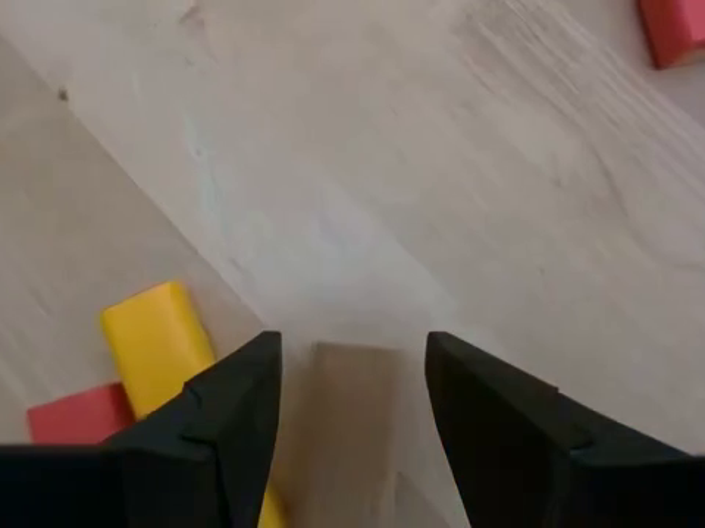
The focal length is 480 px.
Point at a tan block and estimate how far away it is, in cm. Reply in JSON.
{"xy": [353, 395], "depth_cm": 13.7}
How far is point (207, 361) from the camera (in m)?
0.13
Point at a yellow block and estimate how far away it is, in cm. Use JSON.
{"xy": [156, 341], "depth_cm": 12.8}
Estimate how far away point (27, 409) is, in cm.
14.1
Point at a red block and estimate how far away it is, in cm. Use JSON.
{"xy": [74, 418], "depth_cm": 12.7}
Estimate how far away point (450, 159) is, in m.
0.15
